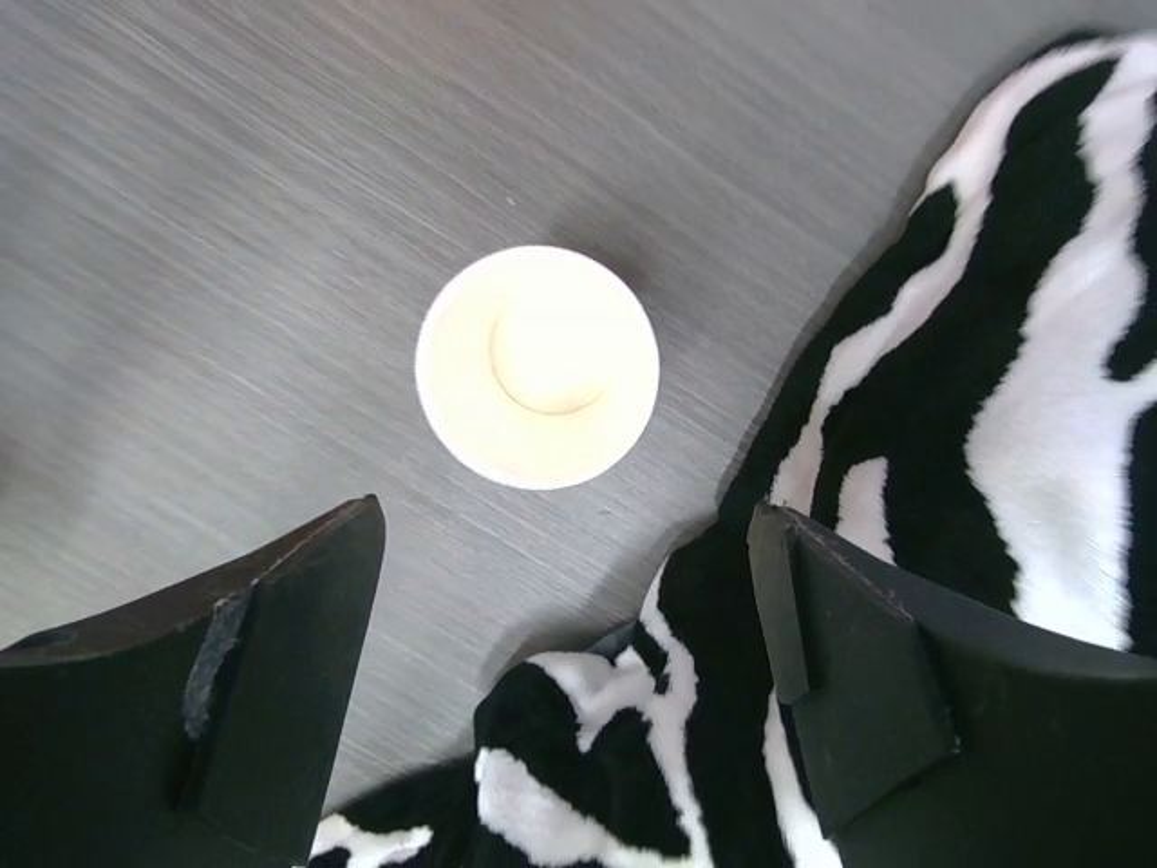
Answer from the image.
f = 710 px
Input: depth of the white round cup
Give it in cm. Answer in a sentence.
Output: The distance between the lens and the white round cup is 34.6 centimeters.
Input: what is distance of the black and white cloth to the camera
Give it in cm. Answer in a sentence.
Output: In camera coordinates, the black and white cloth has a depth of 25.2 centimeters.
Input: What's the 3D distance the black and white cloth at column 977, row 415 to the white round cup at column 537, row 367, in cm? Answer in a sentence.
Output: From the black and white cloth at column 977, row 415 to the white round cup at column 537, row 367 it is 19.0 centimeters.
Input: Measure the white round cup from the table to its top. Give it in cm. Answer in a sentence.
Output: In this pose, the height of the white round cup is 10.3 centimeters.
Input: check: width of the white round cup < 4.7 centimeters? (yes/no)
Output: No.
